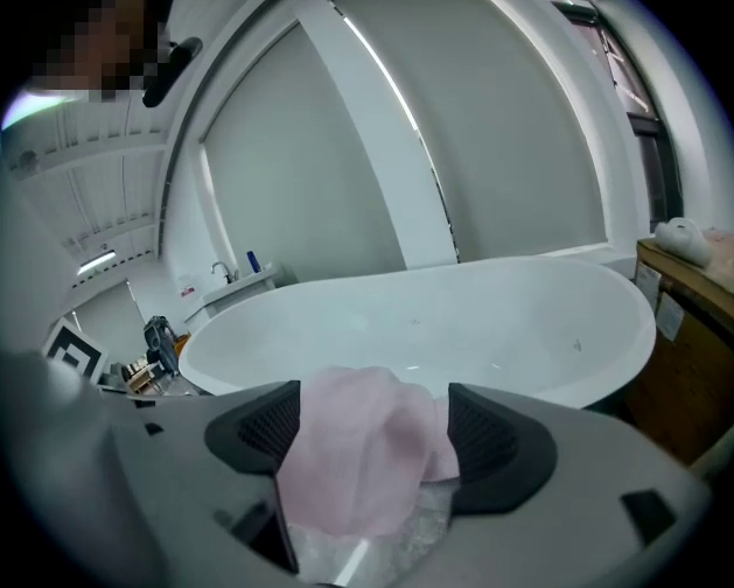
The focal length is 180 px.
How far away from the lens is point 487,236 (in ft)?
2.212

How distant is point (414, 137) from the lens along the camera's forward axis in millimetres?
514

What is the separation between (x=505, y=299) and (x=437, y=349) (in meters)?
0.326

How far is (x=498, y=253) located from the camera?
2.226 feet

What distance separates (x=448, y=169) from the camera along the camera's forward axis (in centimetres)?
63.2

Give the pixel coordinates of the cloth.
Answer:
(359,443)

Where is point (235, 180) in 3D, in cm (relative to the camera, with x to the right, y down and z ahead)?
(-109.7, -95.5, 112.6)

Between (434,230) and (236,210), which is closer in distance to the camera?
(434,230)

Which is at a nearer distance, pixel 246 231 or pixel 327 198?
pixel 327 198

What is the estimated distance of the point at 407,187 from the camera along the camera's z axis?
1.974 feet

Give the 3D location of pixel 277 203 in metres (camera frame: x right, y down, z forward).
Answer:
(-0.605, -0.613, 1.046)

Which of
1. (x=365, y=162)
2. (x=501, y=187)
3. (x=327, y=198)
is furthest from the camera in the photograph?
(x=327, y=198)

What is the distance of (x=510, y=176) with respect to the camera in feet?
1.752

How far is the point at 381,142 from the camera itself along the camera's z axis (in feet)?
1.862

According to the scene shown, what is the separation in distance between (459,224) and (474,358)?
56.8 cm

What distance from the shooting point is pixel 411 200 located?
61.7 centimetres

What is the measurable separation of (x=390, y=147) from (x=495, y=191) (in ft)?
1.538

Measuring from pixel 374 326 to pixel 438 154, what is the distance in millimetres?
820
